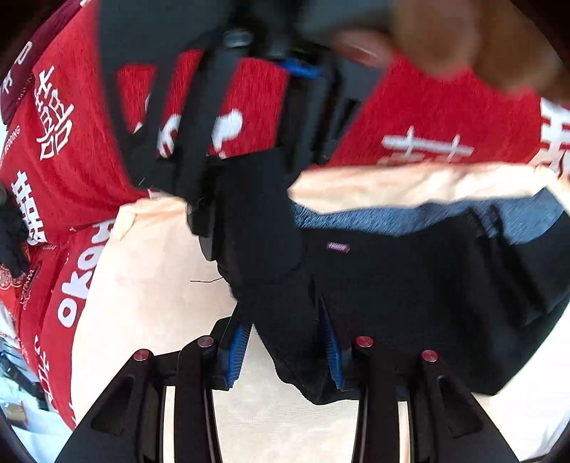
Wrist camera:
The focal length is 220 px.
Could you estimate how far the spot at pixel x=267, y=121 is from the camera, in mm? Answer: About 226 millimeters.
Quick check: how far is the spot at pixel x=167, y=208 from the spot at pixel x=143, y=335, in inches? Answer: Approximately 7.1 inches.
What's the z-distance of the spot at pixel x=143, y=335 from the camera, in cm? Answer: Depth: 19.7 centimeters.
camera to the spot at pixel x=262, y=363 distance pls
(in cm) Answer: About 17.6 centimeters from the camera.
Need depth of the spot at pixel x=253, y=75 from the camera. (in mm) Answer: I'd estimate 192 millimeters.
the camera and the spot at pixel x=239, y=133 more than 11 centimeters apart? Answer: Yes
